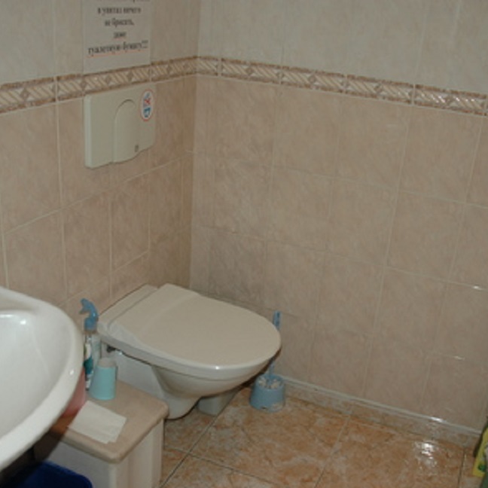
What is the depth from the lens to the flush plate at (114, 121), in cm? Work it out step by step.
Edge pixels: (118, 89), (118, 163)
Actual span parallel to the image plane: about 19.6 cm
Span in pixels = 163 - 89 = 74 px
Focal length: about 620 px
Distance from the camera = focal length * actual span / span in pixels = 620 * 19.6 / 74 = 164.2 cm
